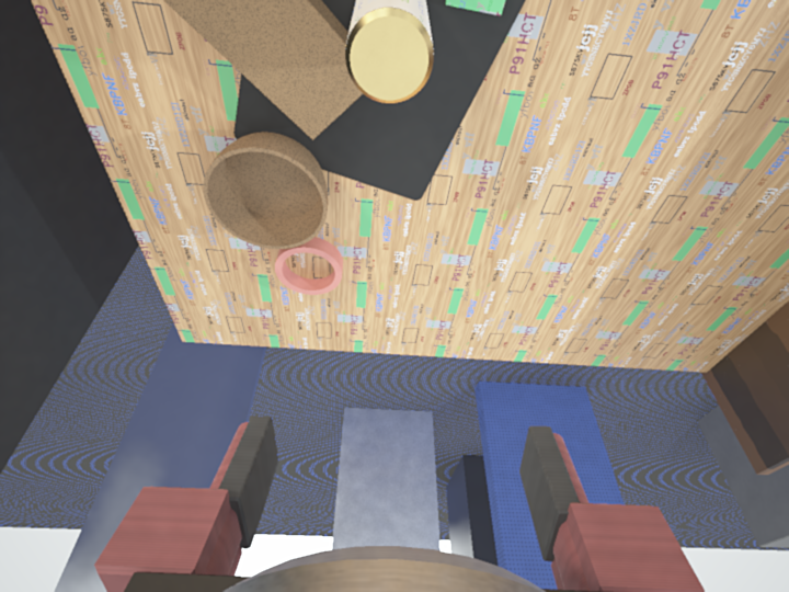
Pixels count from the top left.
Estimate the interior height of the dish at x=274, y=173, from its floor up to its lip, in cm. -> 5 centimetres
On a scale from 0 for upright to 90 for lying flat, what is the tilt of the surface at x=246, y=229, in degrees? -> 6 deg
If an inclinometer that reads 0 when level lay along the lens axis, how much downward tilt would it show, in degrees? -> 42 deg
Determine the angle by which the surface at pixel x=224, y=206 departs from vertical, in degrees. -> 8 deg
